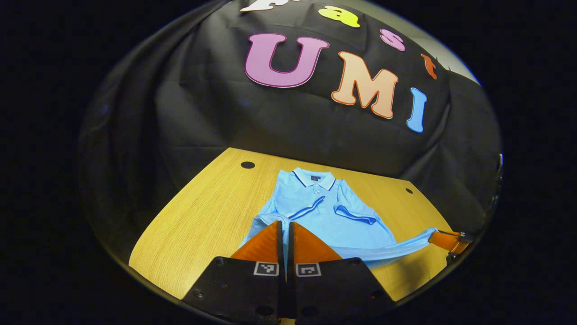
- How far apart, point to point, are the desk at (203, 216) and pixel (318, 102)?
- Somewhere around 565 mm.
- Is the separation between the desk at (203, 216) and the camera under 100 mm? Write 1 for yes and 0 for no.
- 0
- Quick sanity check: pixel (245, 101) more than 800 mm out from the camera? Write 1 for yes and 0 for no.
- 0
